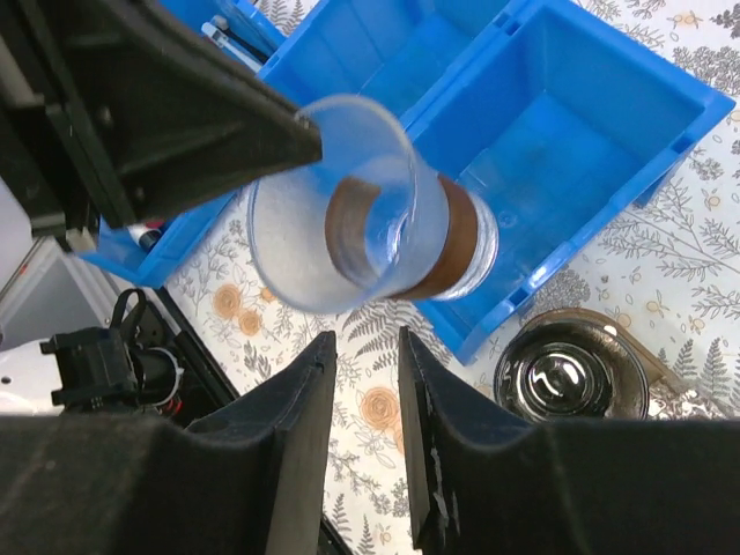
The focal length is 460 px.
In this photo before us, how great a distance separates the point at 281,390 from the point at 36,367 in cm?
39.4

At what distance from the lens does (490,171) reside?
42.7 cm

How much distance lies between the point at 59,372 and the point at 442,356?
338 mm

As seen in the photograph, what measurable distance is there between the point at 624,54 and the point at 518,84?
9.8 centimetres

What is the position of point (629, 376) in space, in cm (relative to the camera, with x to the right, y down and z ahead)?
(14.9, 5.4, 25.8)

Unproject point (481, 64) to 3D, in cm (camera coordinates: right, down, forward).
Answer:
(8.1, -15.9, 32.9)

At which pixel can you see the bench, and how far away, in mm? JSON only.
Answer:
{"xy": [682, 254], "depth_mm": 363}

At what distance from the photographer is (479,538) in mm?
54

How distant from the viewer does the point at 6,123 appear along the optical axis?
0.120 m

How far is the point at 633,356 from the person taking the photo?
9.75 inches

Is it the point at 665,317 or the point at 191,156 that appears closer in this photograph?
the point at 191,156

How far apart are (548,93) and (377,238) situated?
302 mm

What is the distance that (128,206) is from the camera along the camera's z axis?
156 mm

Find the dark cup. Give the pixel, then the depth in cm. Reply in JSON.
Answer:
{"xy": [568, 371], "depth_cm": 29.8}

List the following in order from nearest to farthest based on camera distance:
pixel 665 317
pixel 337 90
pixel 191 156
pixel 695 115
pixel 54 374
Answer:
pixel 191 156, pixel 695 115, pixel 665 317, pixel 54 374, pixel 337 90

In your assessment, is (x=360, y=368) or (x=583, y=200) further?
(x=360, y=368)

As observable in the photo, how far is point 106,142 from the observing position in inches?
5.57

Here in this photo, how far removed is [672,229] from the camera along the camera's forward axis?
0.369 meters

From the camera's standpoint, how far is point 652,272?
369 mm
